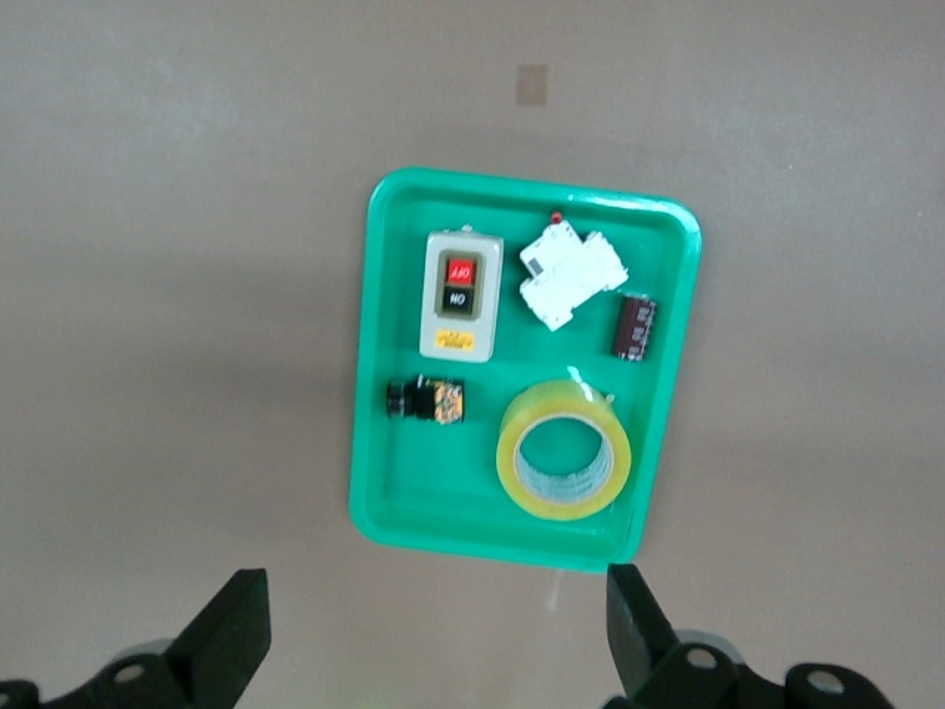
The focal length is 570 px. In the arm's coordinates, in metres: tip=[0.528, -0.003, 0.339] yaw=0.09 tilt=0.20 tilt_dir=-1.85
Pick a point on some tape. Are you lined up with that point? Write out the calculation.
Tape: at (563, 451)
Where the gripper would land: (490, 337)
Error right in the image: about 0.063 m
Error up in the image: about -0.117 m
Image right, in the arm's axes = (cos(yaw), sin(yaw)) = (cos(0.09), sin(0.09)) = (0.996, 0.090)
Image up, in the arm's axes = (-sin(yaw), cos(yaw)) = (-0.090, 0.996)
Move = error right * image right + error up * image up = 0.063 * (0.996, 0.090) + (-0.117) * (-0.090, 0.996) = (0.073, -0.111) m
New position = tip + move = (0.528, -0.003) + (0.073, -0.111) = (0.601, -0.114) m
Length of the move = sqrt(0.073^2 + (-0.111)^2) = 0.133 m
Lined up (within 0.02 m)? 0.133 >= 0.02, so no
